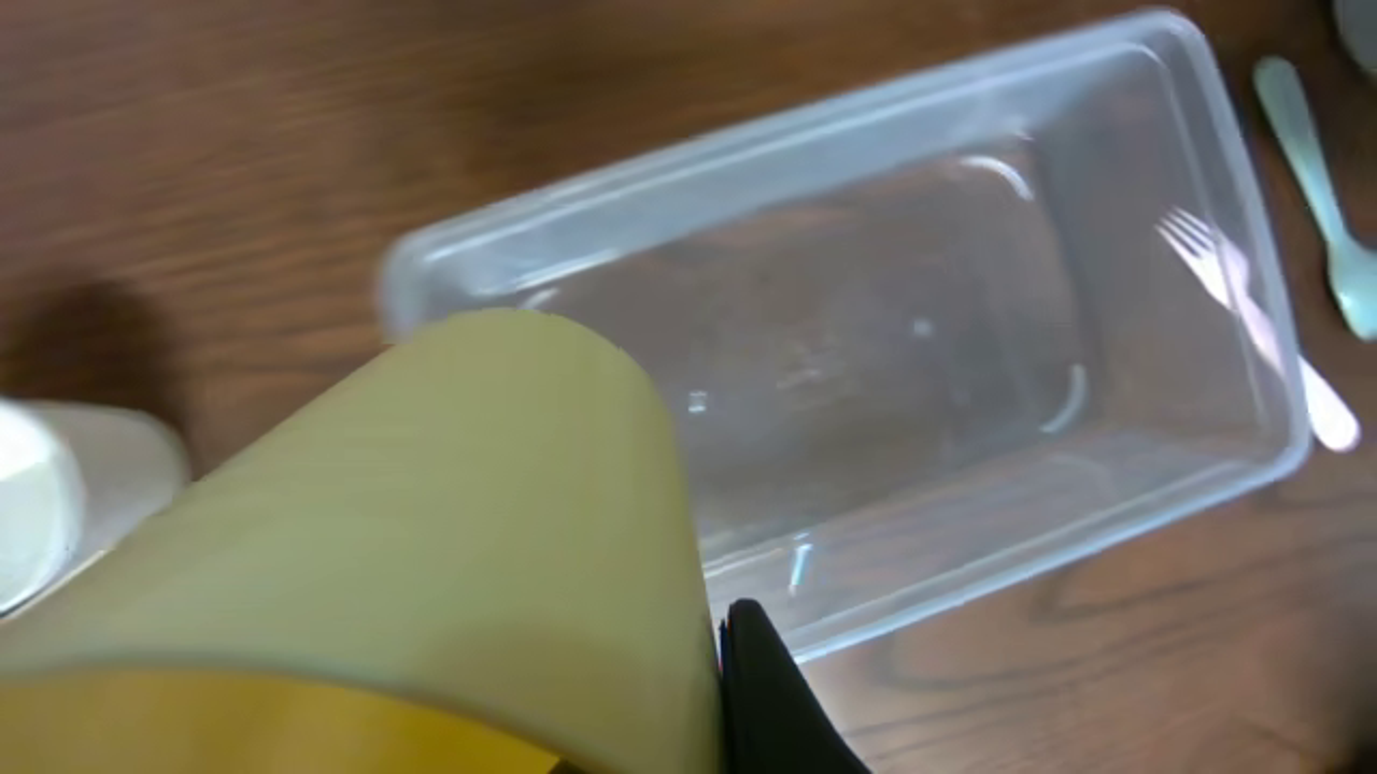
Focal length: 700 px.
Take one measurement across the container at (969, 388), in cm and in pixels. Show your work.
Physical size ≈ 18.6 cm
Edges: (776, 117), (937, 609)
Size in pixels = √((937 − 776)² + (609 − 117)²) = 518 px
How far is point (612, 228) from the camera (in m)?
0.299
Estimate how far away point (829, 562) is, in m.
0.351
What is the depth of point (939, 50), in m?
0.348
